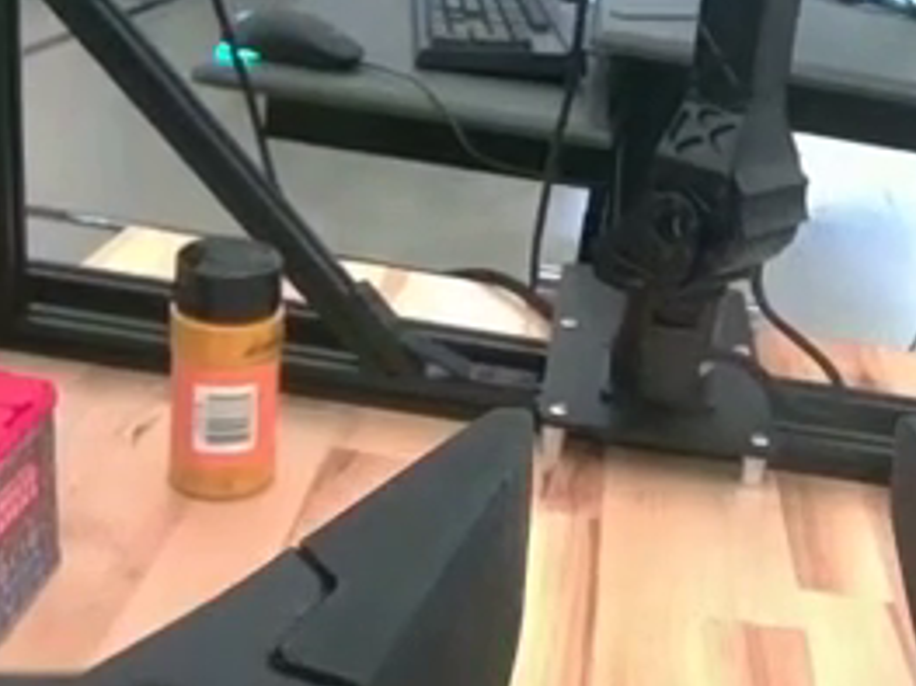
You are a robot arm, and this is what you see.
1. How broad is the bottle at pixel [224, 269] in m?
To grasp the bottle at pixel [224, 269], the gripper must open about 0.045 m.
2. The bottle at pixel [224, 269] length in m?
The true length of the bottle at pixel [224, 269], not its pixel size, is 0.116 m.
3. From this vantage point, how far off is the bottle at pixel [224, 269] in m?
The depth of the bottle at pixel [224, 269] is 0.478 m.
